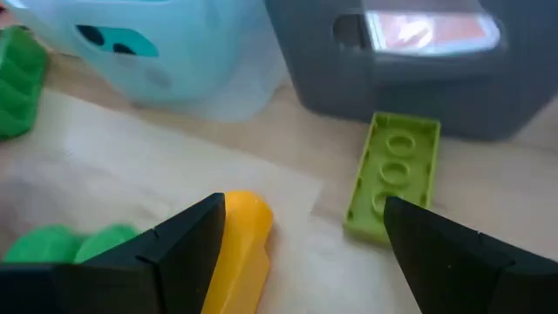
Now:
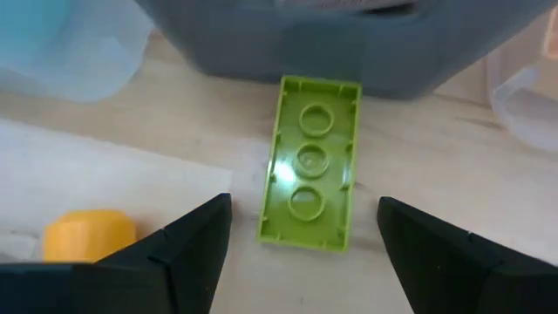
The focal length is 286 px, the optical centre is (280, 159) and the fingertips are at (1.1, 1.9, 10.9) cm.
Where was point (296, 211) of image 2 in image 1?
[377, 207]
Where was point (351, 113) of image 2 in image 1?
[431, 143]
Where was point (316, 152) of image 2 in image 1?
[400, 171]
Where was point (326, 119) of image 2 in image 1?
[409, 147]
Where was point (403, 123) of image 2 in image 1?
[485, 161]
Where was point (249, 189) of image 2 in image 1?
[338, 194]
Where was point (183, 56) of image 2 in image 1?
[297, 95]
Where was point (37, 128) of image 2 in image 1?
[189, 135]
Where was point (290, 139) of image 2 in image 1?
[377, 157]
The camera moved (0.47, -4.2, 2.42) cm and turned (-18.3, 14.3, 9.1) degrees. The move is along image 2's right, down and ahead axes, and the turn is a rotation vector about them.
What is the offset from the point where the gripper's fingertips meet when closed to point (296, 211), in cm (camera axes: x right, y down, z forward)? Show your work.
In image 1: (377, 207)
Lens distortion: small
Corrected for the turn = (377, 207) rotated by (18.3, -14.3, -9.1) degrees = (301, 105)
Shift in y = 105 - 211 = -106 px
Pixels from centre = 105 - 159 = -54 px
Depth = (focal length * move down - pixels from centre * move ahead) / shift = (286 * (-4.2) - (-54) * 2.42) / (-106) = (-1201.2 - (-130.68)) / (-106) = -1070.52 / (-106) = 10.1 cm
Right of the camera = (x - centre x) * depth / focal length = (296 - 280) * 10.1 / 286 = 0.6 cm
Down from the camera = (y - centre y) * depth / focal length = (211 - 159) * 10.1 / 286 = 1.8 cm
Offset = (right, down, depth) - fingertips = (0.6, 1.8, 10.1) - (1.1, 1.9, 10.9) = (-0.5, -0.1, -0.8) cm
Between the fingers? yes
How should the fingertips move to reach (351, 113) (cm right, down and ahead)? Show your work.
In image 1: (431, 143)
Lens distortion: small
Corrected for the turn = (431, 143) rotated by (18.3, -14.3, -9.1) degrees = (345, 34)
Shift in y = 34 - 113 = -79 px
Pixels from centre = 34 - 159 = -125 px
Depth = (focal length * move down - pixels from centre * move ahead) / shift = (286 * (-4.2) - (-125) * 2.42) / (-79) = (-1201.2 - (-302.5)) / (-79) = -898.7 / (-79) = 11.4 cm
Right of the camera = (x - centre x) * depth / focal length = (351 - 280) * 11.4 / 286 = 2.8 cm
Down from the camera = (y - centre y) * depth / focal length = (113 - 159) * 11.4 / 286 = -1.8 cm
Offset = (right, down, depth) - fingertips = (2.8, -1.8, 11.4) - (1.1, 1.9, 10.9) = (1.7, -3.7, 0.5) cm
Between the fingers? no
